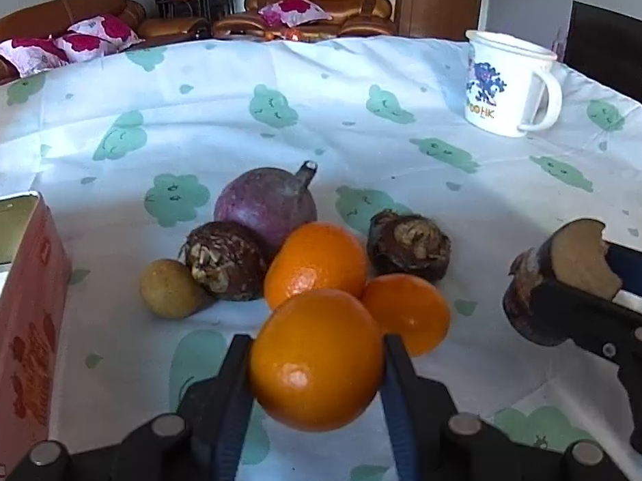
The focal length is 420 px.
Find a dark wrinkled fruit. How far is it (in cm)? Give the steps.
Pixel: (224, 256)
Opposite edges: (223, 221), (223, 299)
Size in the image = 299 - 221 = 78 px
Real size: about 3.5 cm
Depth = focal length * real size / size in the image = 420 * 3.5 / 78 = 18.8 cm
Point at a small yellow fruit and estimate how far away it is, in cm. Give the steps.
Pixel: (171, 293)
Opposite edges: (150, 264), (188, 315)
Size in the image = sqrt((188 - 150)^2 + (315 - 264)^2) = 64 px
Real size: about 2.8 cm
Depth = focal length * real size / size in the image = 420 * 2.8 / 64 = 18.4 cm
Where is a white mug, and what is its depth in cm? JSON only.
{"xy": [508, 77], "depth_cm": 35.1}
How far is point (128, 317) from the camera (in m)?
0.18
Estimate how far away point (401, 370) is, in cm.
9.7
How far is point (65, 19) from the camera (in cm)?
225.8
